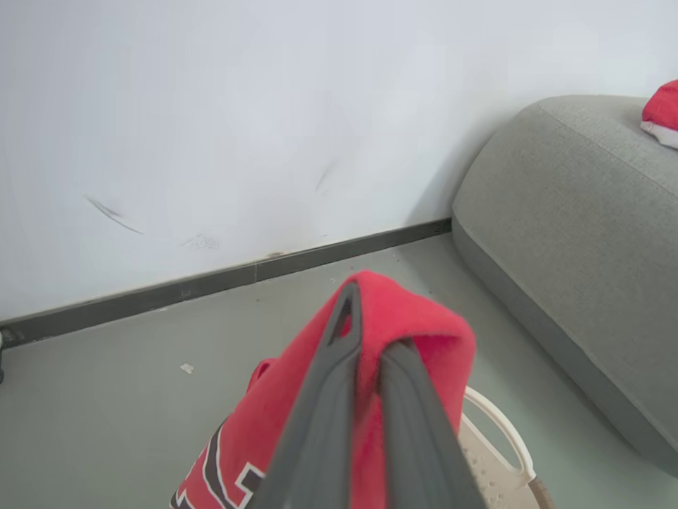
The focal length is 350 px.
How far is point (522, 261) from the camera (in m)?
0.52
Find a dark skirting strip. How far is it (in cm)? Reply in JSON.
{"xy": [274, 268], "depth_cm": 54.7}
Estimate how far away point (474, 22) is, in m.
0.42
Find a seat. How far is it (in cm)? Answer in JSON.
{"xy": [626, 247], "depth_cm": 40.3}
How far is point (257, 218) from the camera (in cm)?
47.2
